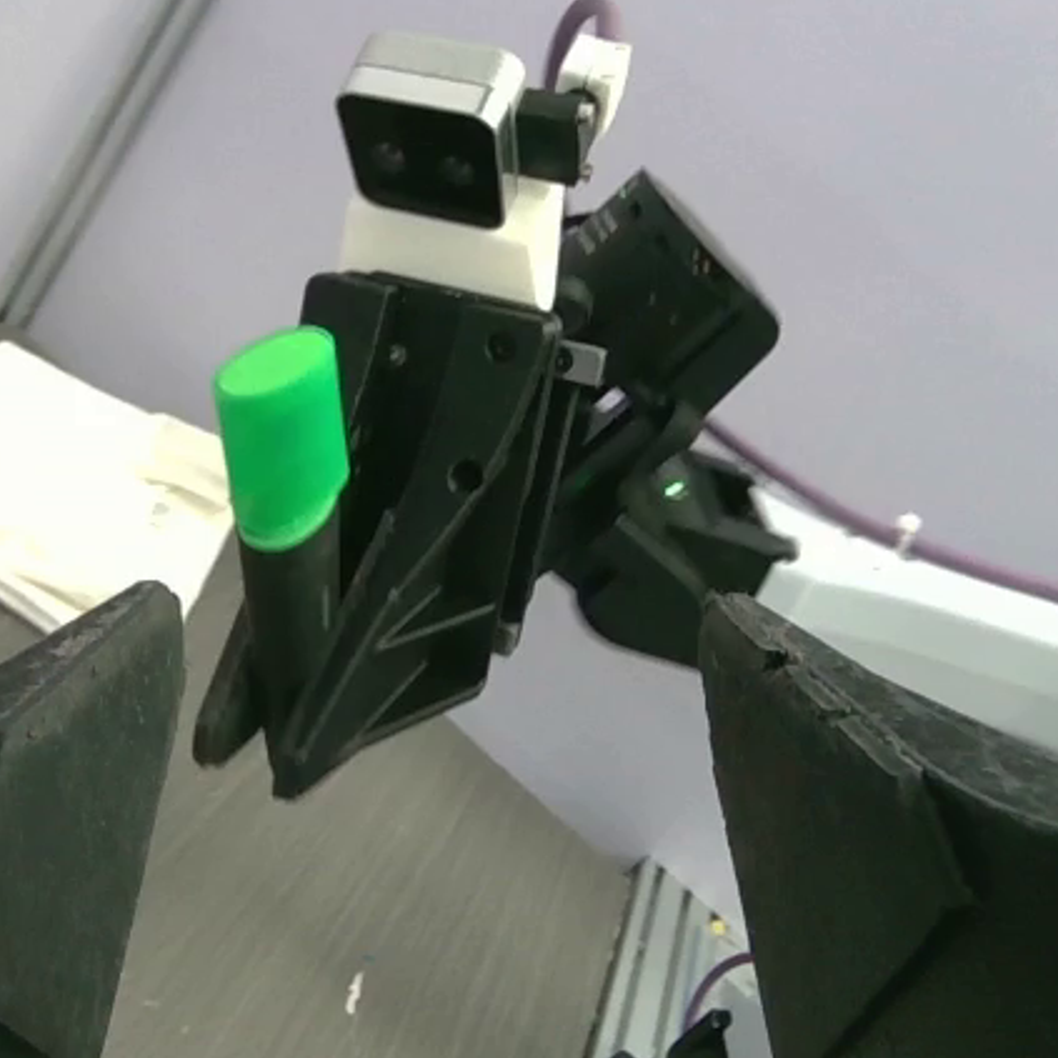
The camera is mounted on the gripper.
Question: Find the true width of the bright green pen cap seen at [273, 388]. Answer in a sentence.
Answer: To grasp the bright green pen cap seen at [273, 388], the gripper must open about 0.8 in.

Question: What's the z-distance of the bright green pen cap seen at [273, 388] from the camera? Answer in a sentence.
Answer: The bright green pen cap seen at [273, 388] is at a depth of 7.3 in.

Question: How long is the bright green pen cap seen at [273, 388]? Answer in a sentence.
Answer: Taking its longest dimension, the bright green pen cap seen at [273, 388] measures about 1.5 in.

